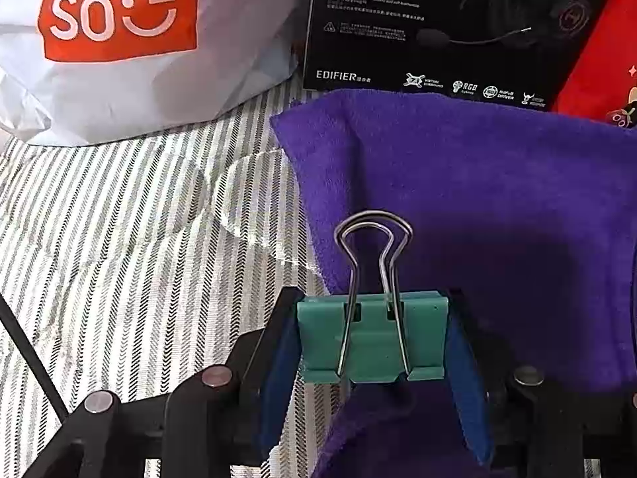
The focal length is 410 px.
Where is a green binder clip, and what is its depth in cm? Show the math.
Pixel: (390, 337)
Edges: (322, 296), (446, 296)
Apparent size = 446 - 322 = 124 px
Real size ≈ 3.4 cm
Depth = focal length × real size / apparent size = 410 × 3.4 / 124 = 11.2 cm
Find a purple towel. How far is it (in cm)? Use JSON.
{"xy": [522, 208], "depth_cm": 24.9}
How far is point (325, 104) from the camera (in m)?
0.227
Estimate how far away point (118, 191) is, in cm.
20.8
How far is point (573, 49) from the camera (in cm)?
27.3
